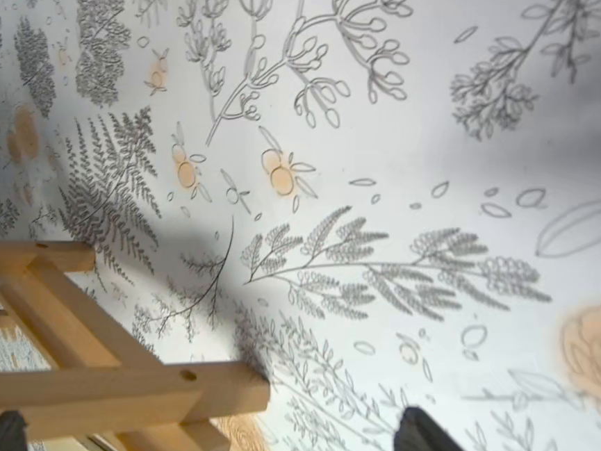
In three-dimensional space, how far apart are the surface at column 533, row 29 and the surface at column 248, row 226?
117 mm
What depth does the camera see the surface at column 248, row 226 at?
195 mm
What is the distance between the surface at column 568, row 354 and the surface at column 410, row 97, measured point to point?
72 mm
Estimate depth: the surface at column 410, row 97.
137 mm
Who is nearer to the camera, the surface at column 568, row 354 or the surface at column 533, row 29?
the surface at column 533, row 29
Need to know the nearer one: the surface at column 594, row 272 or the surface at column 130, row 258.
the surface at column 594, row 272
How far is the surface at column 572, row 253 from me, looking through this camera?
127 mm
